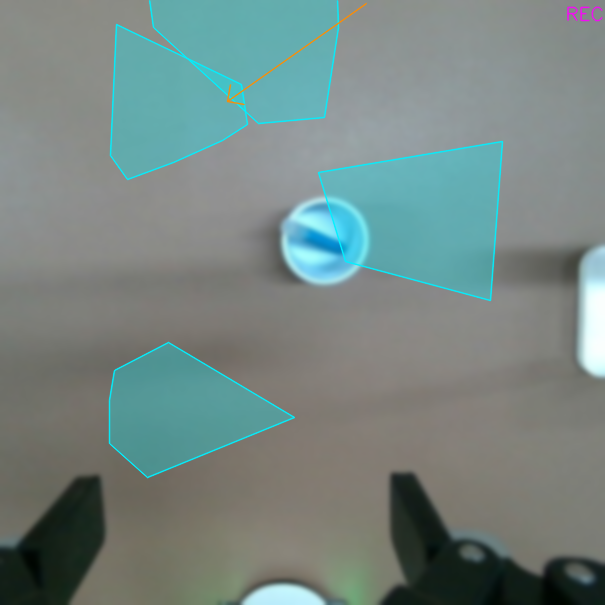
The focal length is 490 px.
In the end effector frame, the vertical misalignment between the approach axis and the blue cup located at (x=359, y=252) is 0.07 m up.
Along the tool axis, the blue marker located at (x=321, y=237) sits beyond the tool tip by 0.39 m.
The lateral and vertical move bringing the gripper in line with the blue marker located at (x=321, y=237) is 0.06 m to the right and 0.09 m up.
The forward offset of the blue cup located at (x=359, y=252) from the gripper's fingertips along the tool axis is 0.36 m.
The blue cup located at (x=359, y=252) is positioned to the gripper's right.
